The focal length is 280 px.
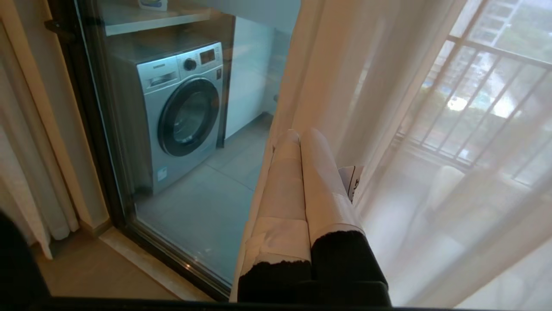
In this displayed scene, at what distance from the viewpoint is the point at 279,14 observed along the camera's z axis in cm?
54.1

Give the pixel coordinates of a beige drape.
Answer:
(17, 172)

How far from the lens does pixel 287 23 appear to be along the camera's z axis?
539mm
